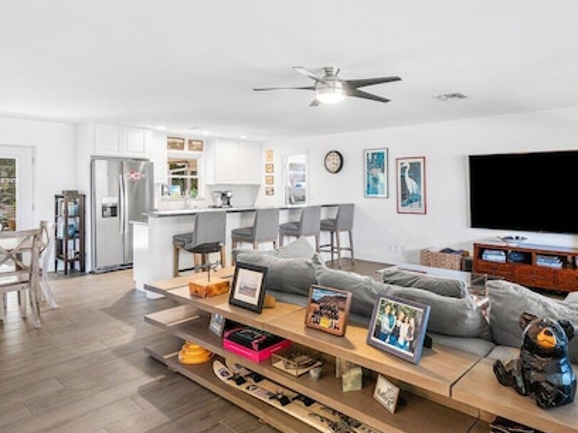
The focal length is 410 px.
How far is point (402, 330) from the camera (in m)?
1.811
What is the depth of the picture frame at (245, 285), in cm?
252.9
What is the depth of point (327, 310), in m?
2.121
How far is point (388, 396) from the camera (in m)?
1.880
